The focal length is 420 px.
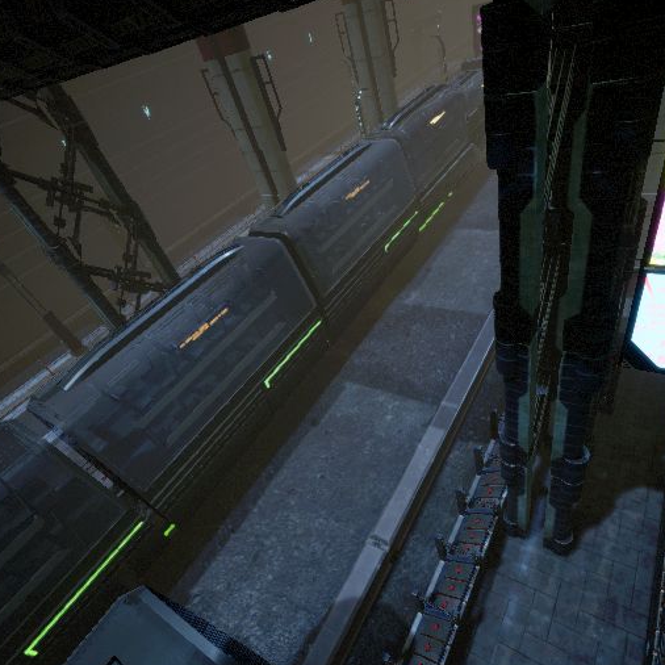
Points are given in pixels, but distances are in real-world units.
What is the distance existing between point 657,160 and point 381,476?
11763 mm

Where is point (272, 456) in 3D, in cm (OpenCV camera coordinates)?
(-203, 436, 1454)

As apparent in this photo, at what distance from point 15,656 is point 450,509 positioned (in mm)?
10243

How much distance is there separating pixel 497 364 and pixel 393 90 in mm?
24103

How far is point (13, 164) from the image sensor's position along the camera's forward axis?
75.4ft

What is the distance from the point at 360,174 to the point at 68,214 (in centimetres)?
1685

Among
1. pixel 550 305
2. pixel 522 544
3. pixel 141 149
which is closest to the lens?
pixel 550 305

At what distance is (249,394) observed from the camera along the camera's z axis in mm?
13196

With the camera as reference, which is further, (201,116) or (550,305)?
(201,116)

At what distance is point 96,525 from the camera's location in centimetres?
1137

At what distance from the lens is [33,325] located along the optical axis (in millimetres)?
24495

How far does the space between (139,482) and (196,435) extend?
2.21 metres

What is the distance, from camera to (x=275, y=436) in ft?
49.9

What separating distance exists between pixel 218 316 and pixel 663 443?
12040mm

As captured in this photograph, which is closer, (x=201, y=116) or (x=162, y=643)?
(x=162, y=643)

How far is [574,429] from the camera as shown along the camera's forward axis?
597cm

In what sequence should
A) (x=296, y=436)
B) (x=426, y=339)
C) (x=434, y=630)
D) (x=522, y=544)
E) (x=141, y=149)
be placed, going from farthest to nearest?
(x=141, y=149) → (x=426, y=339) → (x=296, y=436) → (x=522, y=544) → (x=434, y=630)

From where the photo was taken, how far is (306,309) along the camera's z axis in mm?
15424

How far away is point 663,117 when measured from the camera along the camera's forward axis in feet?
34.7

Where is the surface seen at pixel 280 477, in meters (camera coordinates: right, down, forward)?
(-1.67, 4.83, 13.74)

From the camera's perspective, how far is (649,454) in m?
9.62

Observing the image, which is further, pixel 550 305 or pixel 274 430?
pixel 274 430

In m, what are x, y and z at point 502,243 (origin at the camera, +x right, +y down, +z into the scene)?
(1.98, -1.01, 4.81)
